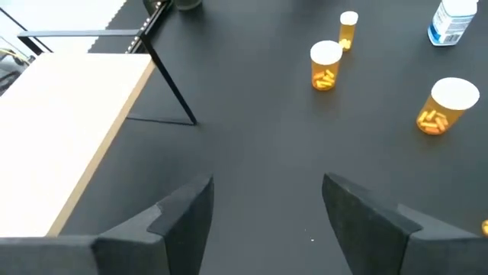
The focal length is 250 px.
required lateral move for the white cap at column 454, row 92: Right.
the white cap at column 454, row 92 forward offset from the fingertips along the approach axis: 199 mm.
